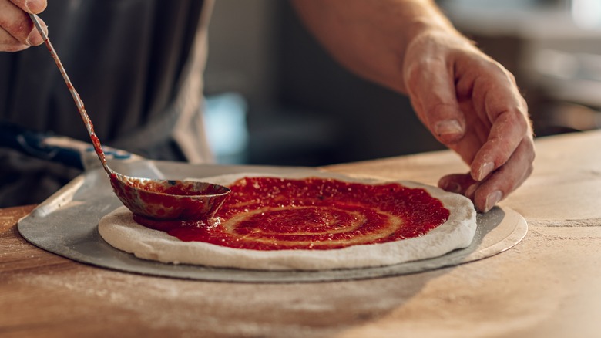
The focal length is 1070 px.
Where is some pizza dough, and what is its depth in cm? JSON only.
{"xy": [296, 259], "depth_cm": 64.4}
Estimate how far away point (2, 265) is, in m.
0.662
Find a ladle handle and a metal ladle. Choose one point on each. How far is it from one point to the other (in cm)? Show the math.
Ladle handle: pixel (72, 94), depth ≈ 73.4 cm
Metal ladle: pixel (148, 188), depth ≈ 74.6 cm
Difference across the image ≈ 8.2 cm
Depth difference = 74.6 − 73.4 = 1.2 cm
Distance = √(difference across the image² + depth difference²) = √(8.2² + 1.2²) = 8.3 cm
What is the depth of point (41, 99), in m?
0.939
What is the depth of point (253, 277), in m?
0.639
